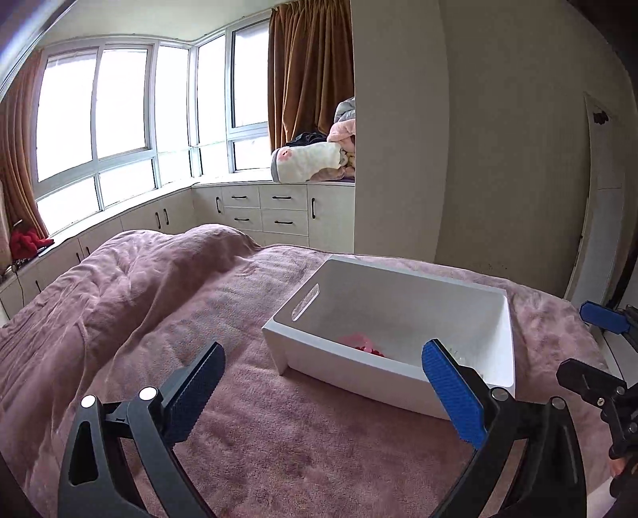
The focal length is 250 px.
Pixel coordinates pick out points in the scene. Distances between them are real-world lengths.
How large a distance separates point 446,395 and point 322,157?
55.81 inches

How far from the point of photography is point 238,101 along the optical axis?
1.858 metres

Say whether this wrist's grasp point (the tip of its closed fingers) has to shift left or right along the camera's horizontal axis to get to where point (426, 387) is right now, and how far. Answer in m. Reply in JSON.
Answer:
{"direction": "right", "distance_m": 0.105}

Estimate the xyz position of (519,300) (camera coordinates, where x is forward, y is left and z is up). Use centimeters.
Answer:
(41.2, -44.3, -5.7)

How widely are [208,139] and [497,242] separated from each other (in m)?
2.803

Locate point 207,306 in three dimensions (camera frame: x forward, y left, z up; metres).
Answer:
(0.419, 0.211, -0.059)

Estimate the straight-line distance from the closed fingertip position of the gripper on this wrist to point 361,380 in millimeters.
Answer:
164

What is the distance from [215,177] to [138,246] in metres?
1.581

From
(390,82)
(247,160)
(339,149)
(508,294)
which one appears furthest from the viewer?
(247,160)

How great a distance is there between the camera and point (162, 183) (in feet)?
6.782

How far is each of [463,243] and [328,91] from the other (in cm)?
143.0

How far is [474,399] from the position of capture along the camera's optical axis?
6.5 centimetres

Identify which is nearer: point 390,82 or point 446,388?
point 446,388

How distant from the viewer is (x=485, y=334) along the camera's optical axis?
30.8 cm

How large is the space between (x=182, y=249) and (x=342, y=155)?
111.5cm

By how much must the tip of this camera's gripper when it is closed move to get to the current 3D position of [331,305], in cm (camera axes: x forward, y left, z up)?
(30.1, -1.8, -1.9)

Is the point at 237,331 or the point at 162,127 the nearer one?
the point at 237,331

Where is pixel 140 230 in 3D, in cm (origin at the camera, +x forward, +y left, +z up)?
(84.2, 78.4, 19.2)

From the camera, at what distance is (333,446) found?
23.1 centimetres

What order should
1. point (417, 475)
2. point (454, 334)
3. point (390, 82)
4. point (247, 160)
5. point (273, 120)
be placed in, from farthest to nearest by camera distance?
point (247, 160)
point (273, 120)
point (390, 82)
point (454, 334)
point (417, 475)

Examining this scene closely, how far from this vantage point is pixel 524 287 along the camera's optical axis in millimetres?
448

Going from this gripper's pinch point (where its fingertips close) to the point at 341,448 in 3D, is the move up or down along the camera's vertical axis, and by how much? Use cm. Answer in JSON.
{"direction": "down", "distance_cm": 16.3}

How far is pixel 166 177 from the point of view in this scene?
6.845 ft

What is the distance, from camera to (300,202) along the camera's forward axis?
1503mm

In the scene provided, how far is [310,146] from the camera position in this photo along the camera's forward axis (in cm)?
133.2

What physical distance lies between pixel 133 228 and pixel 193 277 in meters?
1.373

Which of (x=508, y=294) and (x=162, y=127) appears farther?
(x=162, y=127)
